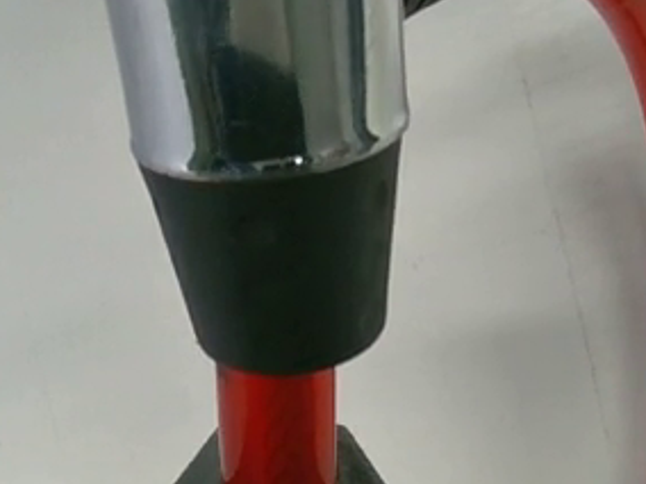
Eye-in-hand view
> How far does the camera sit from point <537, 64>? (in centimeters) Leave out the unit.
24
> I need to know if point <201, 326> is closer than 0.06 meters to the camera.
No
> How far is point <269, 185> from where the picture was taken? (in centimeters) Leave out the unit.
7
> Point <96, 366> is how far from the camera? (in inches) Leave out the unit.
14
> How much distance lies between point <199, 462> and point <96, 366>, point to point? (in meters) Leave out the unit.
0.25
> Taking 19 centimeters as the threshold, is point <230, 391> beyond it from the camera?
No
